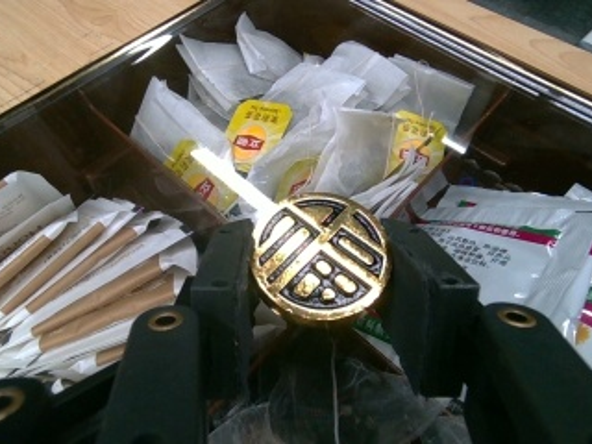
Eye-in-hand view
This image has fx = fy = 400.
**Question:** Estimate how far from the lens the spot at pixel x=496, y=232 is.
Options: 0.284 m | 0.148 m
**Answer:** 0.148 m

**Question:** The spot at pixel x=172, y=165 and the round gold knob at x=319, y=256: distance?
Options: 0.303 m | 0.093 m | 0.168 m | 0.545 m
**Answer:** 0.093 m

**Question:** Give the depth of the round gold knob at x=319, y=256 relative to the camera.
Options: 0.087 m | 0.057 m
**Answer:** 0.087 m

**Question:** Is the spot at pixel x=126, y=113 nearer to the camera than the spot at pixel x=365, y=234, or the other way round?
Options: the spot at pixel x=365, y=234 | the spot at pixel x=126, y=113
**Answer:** the spot at pixel x=365, y=234

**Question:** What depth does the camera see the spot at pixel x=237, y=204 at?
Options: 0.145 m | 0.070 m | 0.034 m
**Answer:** 0.145 m

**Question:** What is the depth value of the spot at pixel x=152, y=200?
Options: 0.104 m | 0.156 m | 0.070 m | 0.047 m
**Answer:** 0.156 m

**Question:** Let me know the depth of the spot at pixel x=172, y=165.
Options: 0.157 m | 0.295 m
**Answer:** 0.157 m

